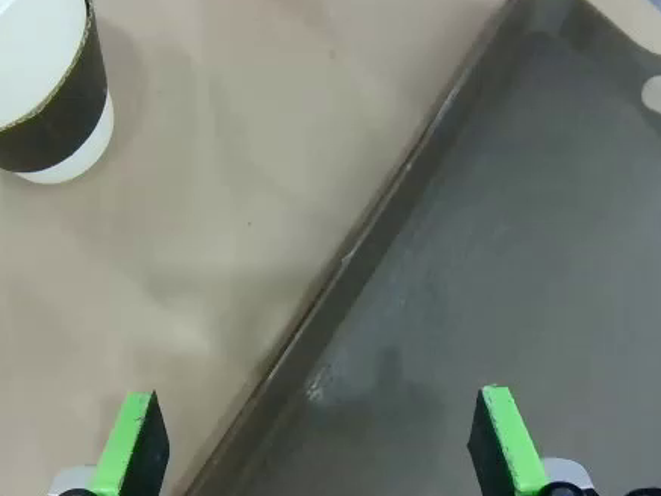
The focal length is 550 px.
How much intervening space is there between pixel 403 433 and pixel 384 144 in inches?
5.51

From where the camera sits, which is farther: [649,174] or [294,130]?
[649,174]

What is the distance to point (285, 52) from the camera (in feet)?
0.868

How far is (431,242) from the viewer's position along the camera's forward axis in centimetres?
26.1

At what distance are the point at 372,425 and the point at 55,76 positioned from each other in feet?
0.643

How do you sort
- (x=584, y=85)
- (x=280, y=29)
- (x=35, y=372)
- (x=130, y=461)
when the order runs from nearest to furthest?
(x=130, y=461) → (x=35, y=372) → (x=280, y=29) → (x=584, y=85)

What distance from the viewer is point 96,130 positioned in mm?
217

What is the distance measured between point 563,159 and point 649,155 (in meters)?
0.070

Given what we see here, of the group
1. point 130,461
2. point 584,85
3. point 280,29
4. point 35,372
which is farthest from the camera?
point 584,85

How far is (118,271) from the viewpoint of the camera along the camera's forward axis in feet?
0.776

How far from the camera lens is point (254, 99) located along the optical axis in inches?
10.18

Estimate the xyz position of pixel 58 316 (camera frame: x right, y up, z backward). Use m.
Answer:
(-0.125, -0.032, -0.229)

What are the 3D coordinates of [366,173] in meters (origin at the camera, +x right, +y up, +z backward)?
(0.018, 0.036, -0.263)

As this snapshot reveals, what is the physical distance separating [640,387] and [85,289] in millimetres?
300

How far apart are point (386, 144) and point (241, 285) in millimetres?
99

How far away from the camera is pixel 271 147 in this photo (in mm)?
257

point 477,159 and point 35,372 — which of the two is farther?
point 477,159

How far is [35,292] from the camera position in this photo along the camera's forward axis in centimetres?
22.8

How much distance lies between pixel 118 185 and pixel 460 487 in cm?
22.0

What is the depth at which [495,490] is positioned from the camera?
0.109 metres

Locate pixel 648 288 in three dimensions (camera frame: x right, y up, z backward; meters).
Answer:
(0.185, -0.023, -0.283)

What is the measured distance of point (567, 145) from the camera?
0.284 m

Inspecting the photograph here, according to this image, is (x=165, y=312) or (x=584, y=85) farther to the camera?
(x=584, y=85)
